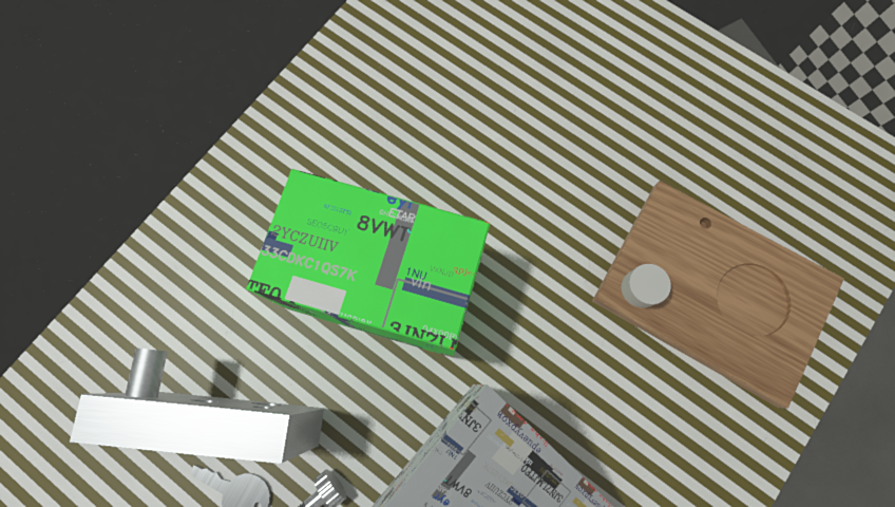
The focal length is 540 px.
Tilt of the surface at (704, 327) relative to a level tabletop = 0 deg
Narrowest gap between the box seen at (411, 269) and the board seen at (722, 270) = 72 millimetres
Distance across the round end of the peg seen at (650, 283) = 23 millimetres
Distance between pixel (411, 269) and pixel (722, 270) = 193 millimetres
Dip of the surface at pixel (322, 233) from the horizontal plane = 0 deg
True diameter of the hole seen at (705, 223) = 7 millimetres
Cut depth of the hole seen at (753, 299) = 4 millimetres
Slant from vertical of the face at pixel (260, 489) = 89 deg
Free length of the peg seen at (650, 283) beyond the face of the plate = 15 millimetres
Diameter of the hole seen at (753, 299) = 44 millimetres
